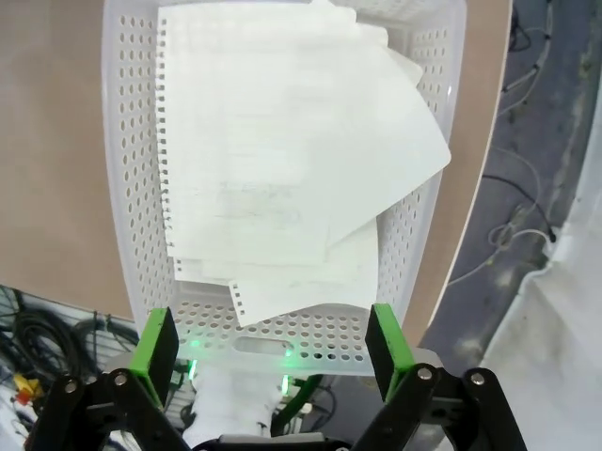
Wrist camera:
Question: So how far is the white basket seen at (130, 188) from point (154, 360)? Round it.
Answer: 15 cm

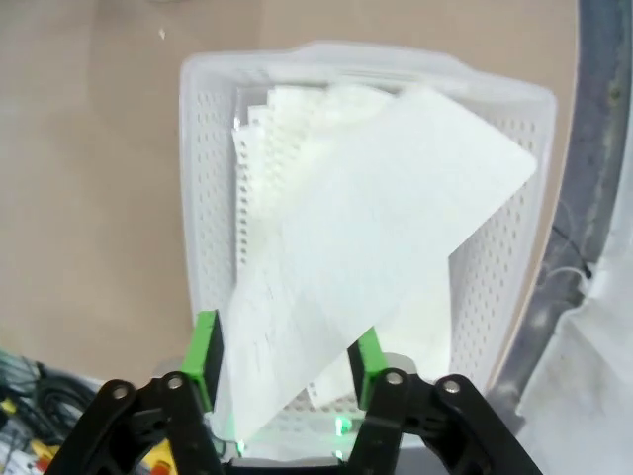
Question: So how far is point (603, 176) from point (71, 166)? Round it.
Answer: 159 cm

